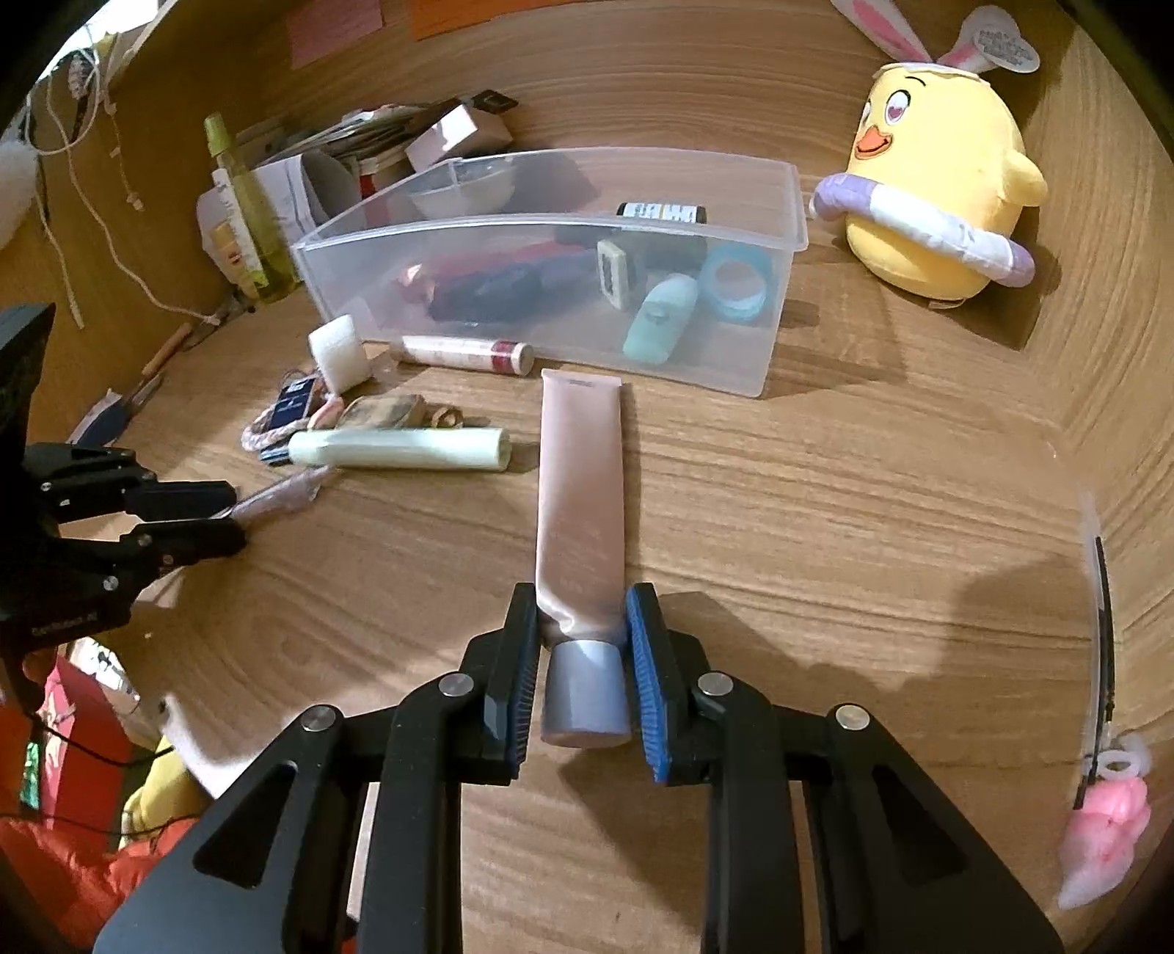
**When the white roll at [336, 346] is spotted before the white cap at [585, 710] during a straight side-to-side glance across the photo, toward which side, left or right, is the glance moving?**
Right.

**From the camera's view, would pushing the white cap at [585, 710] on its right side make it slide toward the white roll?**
Yes.

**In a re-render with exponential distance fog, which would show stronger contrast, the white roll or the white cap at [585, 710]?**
The white cap.

